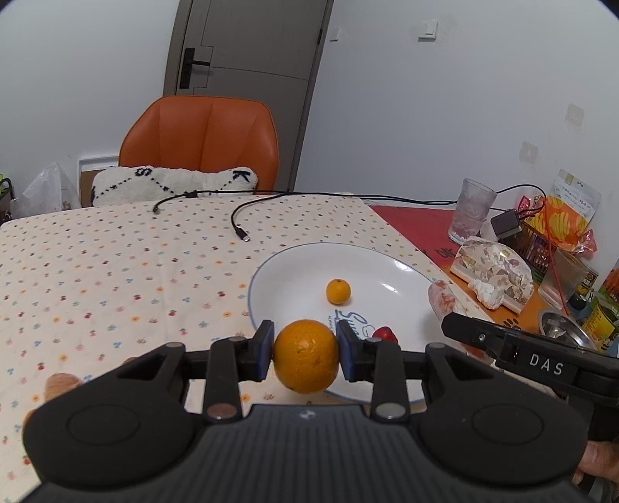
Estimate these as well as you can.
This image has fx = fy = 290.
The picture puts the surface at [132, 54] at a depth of 98 cm.
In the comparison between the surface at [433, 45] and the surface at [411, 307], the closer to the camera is the surface at [411, 307].
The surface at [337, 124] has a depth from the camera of 139 cm.
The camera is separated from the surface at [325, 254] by 32 cm.
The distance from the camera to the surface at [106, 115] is 110 cm.
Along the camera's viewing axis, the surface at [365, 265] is 32 cm out.
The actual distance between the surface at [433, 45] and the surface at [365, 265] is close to 102 cm.
